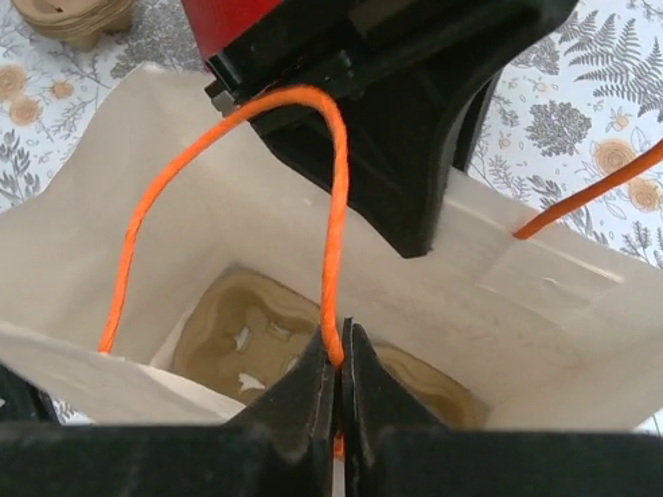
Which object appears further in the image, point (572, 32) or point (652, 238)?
point (572, 32)

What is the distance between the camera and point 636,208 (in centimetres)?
45.8

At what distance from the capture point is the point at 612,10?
532 mm

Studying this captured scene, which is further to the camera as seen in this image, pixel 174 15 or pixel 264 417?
pixel 174 15

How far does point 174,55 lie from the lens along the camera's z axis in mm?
521

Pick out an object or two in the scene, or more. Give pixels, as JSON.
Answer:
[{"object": "cardboard cup carrier", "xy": [245, 329]}, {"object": "orange handle", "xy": [335, 208]}]

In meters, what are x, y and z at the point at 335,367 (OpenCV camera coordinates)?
(0.001, 0.026, 0.113)

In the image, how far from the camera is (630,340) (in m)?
0.21

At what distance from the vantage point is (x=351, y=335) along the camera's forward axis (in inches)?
5.20

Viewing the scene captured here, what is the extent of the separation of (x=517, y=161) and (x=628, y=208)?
0.10m

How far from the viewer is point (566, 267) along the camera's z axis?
206 mm

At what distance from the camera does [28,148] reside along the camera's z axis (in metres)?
0.49

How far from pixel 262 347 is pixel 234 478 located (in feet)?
1.06

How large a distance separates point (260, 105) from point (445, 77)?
0.169 feet

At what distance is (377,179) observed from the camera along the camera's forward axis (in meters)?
0.18

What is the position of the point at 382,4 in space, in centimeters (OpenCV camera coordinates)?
(1.1, -5.3, 11.6)

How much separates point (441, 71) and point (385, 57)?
1.5 cm

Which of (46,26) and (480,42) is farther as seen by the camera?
(46,26)
